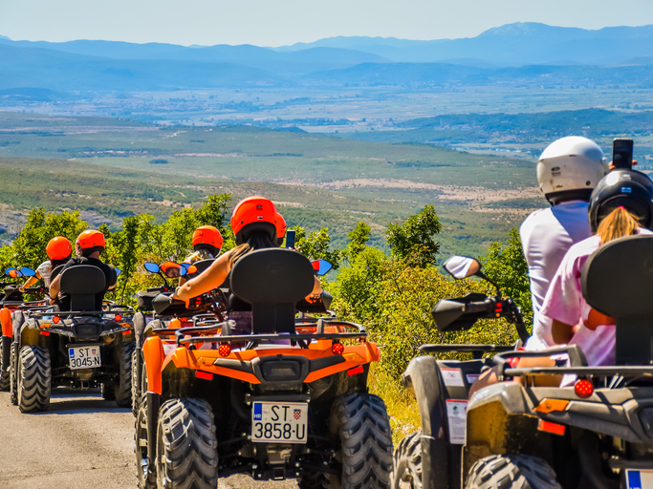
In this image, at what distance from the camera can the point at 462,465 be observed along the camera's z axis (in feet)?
14.6

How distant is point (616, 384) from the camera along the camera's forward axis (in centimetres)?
376

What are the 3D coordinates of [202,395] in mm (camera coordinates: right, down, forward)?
(-820, 999, 6237)

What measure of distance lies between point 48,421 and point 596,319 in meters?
8.27

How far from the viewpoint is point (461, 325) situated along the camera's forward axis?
494 cm

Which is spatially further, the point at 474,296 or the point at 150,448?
the point at 150,448

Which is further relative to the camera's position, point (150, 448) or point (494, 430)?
point (150, 448)

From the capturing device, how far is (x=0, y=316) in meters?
13.6

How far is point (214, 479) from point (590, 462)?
105 inches

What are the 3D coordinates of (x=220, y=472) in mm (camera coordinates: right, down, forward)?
(-694, 1491, 6186)

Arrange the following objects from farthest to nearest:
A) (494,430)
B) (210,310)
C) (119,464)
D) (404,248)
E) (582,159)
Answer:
(404,248) > (210,310) > (119,464) > (582,159) > (494,430)

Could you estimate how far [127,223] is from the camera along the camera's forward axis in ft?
244

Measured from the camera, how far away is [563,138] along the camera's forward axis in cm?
522

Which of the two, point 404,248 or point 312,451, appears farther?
point 404,248

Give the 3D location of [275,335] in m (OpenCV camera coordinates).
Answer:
(-0.31, 0.56, 5.84)

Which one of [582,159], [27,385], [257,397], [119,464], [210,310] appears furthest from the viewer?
[27,385]

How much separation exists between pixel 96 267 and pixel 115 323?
2.61 ft

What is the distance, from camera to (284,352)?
19.9ft

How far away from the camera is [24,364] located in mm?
11669

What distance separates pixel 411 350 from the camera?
879 inches

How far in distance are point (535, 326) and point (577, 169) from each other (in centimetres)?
94

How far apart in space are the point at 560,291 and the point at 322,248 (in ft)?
218

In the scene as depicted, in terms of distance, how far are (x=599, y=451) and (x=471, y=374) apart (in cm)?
126
